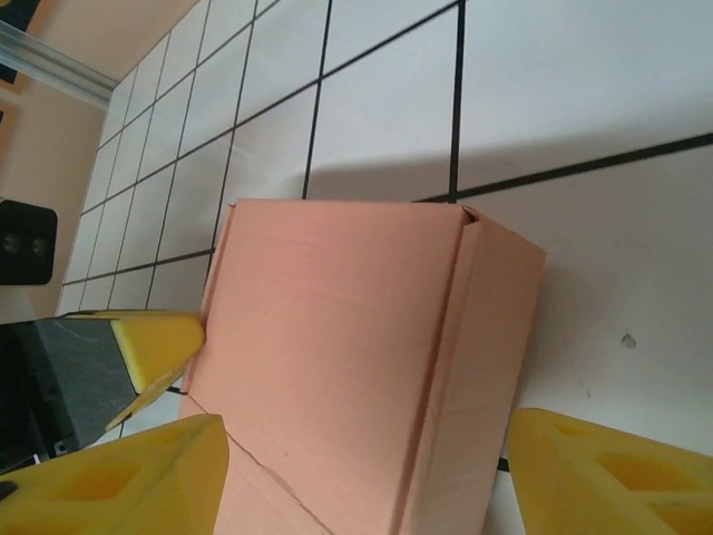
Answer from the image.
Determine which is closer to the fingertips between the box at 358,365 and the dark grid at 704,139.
the box
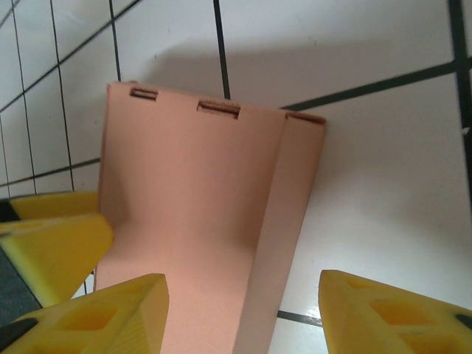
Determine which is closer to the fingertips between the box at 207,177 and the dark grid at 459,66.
the box
